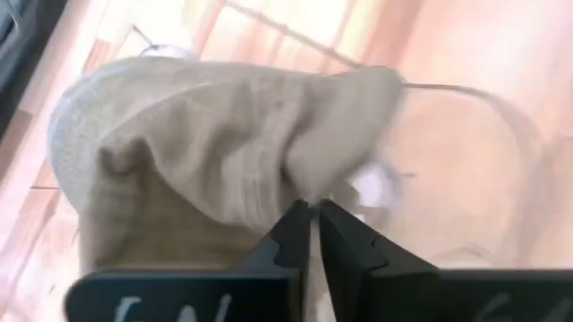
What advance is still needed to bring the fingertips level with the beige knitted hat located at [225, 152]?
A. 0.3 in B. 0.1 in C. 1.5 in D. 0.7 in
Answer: C
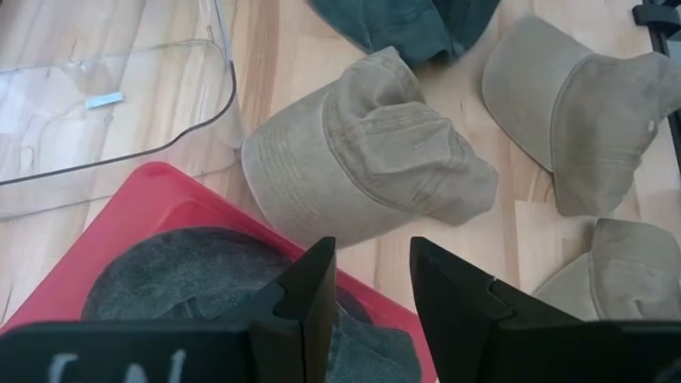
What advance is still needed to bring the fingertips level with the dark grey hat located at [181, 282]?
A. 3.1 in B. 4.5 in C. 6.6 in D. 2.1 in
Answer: B
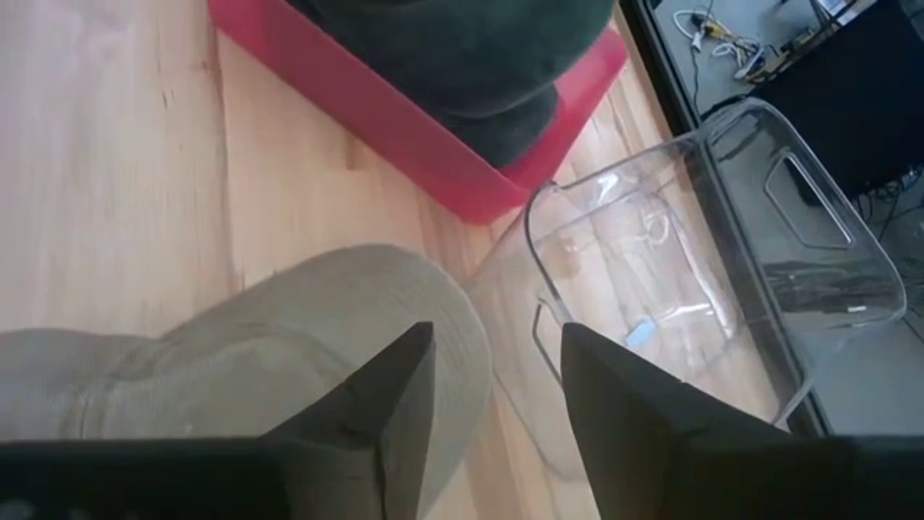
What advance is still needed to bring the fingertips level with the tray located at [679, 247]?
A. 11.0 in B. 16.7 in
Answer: A
